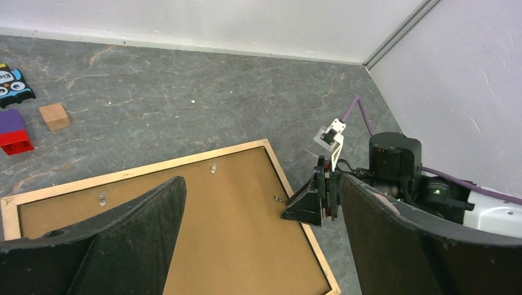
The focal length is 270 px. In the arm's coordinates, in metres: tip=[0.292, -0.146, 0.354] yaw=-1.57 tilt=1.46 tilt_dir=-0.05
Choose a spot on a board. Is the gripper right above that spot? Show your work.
Board: pixel (247, 252)
Where the gripper would land: (182, 267)
Offset right in the image ≈ 0.106 m
Offset up in the image ≈ 0.030 m
Image right, in the arm's axes = (cos(yaw), sin(yaw)) = (cos(-1.57), sin(-1.57)) = (0.001, -1.000)
Image up, in the arm's axes = (-sin(yaw), cos(yaw)) = (1.000, 0.001)
Move = offset right × image right + offset up × image up = 0.106 × (0.001, -1.000) + 0.030 × (1.000, 0.001) = (0.030, -0.106) m
New position = tip + move = (0.292, -0.146) + (0.030, -0.106) = (0.322, -0.252) m
Length of the move = √(0.030² + (-0.106)²) = 0.110 m
Lined up (within 0.02 m)? 0.110 ≥ 0.02, so no
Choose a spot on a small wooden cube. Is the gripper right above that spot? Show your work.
Small wooden cube: pixel (55, 116)
Where the gripper would land: (182, 267)
Offset right in the image ≈ -0.234 m
Offset up in the image ≈ 0.206 m
Image right, in the arm's axes = (cos(yaw), sin(yaw)) = (cos(-1.57), sin(-1.57)) = (0.001, -1.000)
Image up, in the arm's axes = (-sin(yaw), cos(yaw)) = (1.000, 0.001)
Move = offset right × image right + offset up × image up = -0.234 × (0.001, -1.000) + 0.206 × (1.000, 0.001) = (0.206, 0.234) m
New position = tip + move = (0.292, -0.146) + (0.206, 0.234) = (0.498, 0.088) m
Length of the move = √(0.206² + 0.234²) = 0.312 m
Lined up (within 0.02 m)? 0.312 ≥ 0.02, so no
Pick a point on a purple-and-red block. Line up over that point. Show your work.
Purple-and-red block: pixel (15, 141)
Where the gripper would land: (182, 267)
Offset right in the image ≈ -0.262 m
Offset up in the image ≈ 0.151 m
Image right, in the arm's axes = (cos(yaw), sin(yaw)) = (cos(-1.57), sin(-1.57)) = (0.001, -1.000)
Image up, in the arm's axes = (-sin(yaw), cos(yaw)) = (1.000, 0.001)
Move = offset right × image right + offset up × image up = -0.262 × (0.001, -1.000) + 0.151 × (1.000, 0.001) = (0.151, 0.262) m
New position = tip + move = (0.292, -0.146) + (0.151, 0.262) = (0.443, 0.116) m
Length of the move = √(0.151² + 0.262²) = 0.302 m
Already lined up (within 0.02 m)? 0.302 ≥ 0.02, so no
